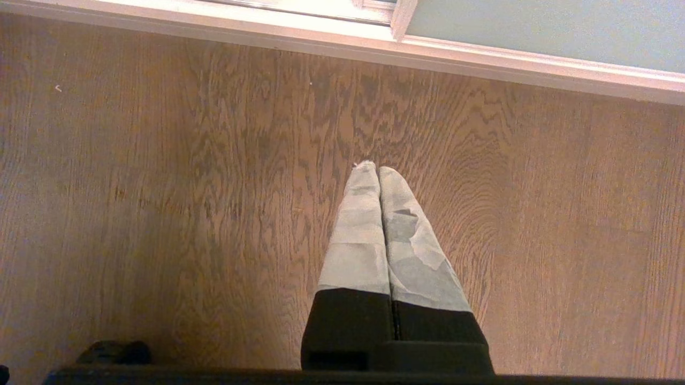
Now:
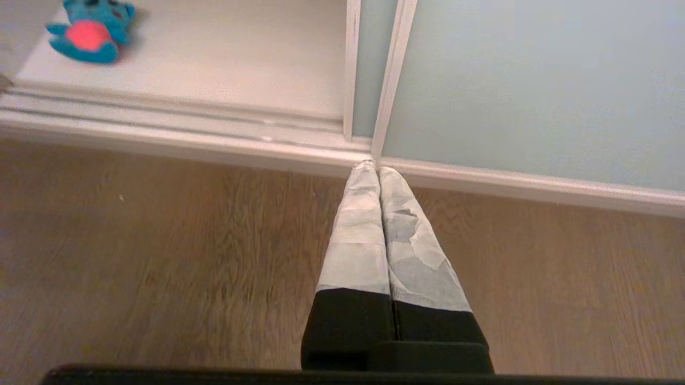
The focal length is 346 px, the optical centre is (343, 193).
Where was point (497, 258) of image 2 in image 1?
[538, 170]
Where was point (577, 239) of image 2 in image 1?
[643, 148]
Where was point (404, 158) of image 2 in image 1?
[436, 37]
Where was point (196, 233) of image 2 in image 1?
[164, 136]
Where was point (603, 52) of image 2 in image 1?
out of view
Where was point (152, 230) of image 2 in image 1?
[109, 132]
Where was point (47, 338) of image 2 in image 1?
[21, 256]
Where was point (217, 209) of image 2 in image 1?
[186, 104]
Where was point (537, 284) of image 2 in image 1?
[578, 203]
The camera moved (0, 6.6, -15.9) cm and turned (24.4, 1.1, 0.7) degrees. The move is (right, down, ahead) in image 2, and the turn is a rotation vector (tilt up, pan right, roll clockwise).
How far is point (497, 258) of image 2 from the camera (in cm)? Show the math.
In image 1: (538, 170)
Lens distortion: small
Corrected for the turn = (538, 170) rotated by (-24.4, -1.1, -0.7) degrees = (542, 320)
Disparity in y = 320 - 258 = 62 px
Pixels from centre = 320 - 193 = 127 px
Depth = (focal length * move down - pixels from centre * move ahead) / disparity = (346 * 6.6 - 127 * (-15.9)) / 62 = (2283.6 - (-2019.3)) / 62 = 4302.9 / 62 = 69.4 cm
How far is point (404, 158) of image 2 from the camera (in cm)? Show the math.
In image 1: (436, 37)
Lens distortion: small
Corrected for the turn = (436, 37) rotated by (-24.4, -1.1, -0.7) degrees = (420, 193)
Disparity in y = 193 - 158 = 35 px
Pixels from centre = 193 - 193 = 0 px
Depth = (focal length * move down - pixels from centre * move ahead) / disparity = (346 * 6.6 - 0 * (-15.9)) / 35 = (2283.6 - 0) / 35 = 2283.6 / 35 = 65.2 cm
